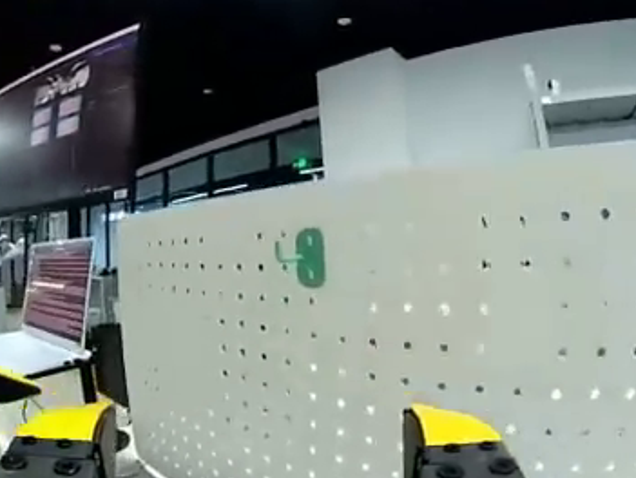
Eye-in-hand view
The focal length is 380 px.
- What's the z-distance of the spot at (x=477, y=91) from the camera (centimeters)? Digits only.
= 251.1
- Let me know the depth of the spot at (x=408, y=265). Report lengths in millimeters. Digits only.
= 246
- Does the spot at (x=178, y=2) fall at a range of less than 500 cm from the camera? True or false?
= True.
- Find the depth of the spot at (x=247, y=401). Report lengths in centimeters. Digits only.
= 32.7
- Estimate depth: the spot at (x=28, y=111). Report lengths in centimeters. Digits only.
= 65.0
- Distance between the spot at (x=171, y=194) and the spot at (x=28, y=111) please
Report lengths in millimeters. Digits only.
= 4477
